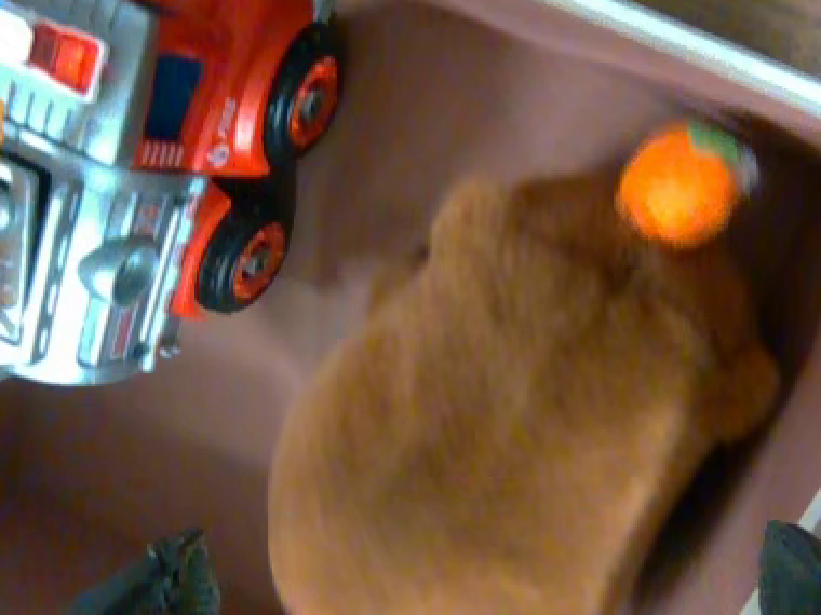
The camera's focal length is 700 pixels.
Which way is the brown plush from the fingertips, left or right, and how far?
right by 0.7 cm
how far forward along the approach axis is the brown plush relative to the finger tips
~3.0 cm
